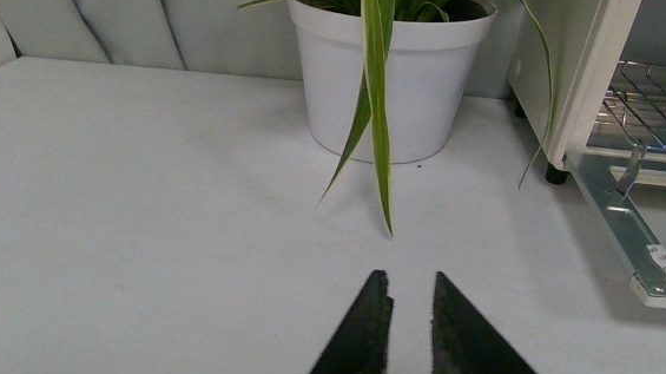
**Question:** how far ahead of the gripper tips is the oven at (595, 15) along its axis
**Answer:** about 0.265 m

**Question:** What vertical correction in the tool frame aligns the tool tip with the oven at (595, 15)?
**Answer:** 0.015 m up

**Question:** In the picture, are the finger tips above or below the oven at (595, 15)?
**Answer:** below

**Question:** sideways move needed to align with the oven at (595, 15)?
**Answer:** 0.155 m to the right

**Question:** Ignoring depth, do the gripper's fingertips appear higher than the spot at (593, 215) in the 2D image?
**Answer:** no

